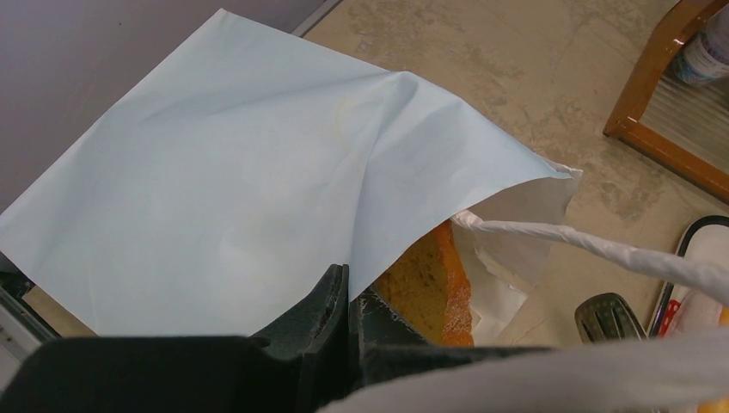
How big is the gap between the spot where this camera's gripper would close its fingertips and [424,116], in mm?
73

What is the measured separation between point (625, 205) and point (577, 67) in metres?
0.16

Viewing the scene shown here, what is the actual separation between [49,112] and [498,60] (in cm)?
40.8

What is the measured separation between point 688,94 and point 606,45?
10.1 centimetres

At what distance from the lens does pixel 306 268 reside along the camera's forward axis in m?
0.21

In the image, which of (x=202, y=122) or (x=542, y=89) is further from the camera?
(x=542, y=89)

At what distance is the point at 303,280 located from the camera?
0.695ft

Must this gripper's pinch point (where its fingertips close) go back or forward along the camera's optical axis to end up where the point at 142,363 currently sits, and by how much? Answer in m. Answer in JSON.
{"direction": "back", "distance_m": 0.117}

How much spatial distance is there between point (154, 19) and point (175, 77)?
0.206 feet

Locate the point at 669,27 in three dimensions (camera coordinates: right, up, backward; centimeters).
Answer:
(32.0, 19.5, -39.1)

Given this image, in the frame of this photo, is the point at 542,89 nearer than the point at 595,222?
No

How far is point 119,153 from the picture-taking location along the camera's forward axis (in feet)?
0.81

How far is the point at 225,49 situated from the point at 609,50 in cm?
41.6

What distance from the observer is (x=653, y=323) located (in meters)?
0.33

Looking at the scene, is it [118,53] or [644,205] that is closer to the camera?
[118,53]

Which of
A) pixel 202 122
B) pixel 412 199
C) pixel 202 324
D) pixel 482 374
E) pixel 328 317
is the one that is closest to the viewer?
pixel 482 374

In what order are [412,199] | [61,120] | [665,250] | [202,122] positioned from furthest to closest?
[665,250], [61,120], [202,122], [412,199]

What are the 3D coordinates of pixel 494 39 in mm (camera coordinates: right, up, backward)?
(140, 191, -412)

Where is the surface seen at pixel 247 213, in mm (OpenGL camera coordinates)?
(-76, -2, -228)

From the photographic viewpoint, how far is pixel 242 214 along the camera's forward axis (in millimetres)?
228

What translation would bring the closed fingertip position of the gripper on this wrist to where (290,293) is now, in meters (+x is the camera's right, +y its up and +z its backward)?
(-0.039, -0.024, -0.065)

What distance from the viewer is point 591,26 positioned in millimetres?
427

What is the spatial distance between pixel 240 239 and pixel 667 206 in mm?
412

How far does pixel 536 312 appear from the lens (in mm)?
335

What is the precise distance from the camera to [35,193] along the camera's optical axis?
235 mm

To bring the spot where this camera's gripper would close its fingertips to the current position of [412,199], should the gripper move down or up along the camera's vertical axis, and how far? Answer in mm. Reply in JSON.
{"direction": "up", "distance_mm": 28}

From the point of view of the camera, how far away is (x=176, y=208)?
0.772ft
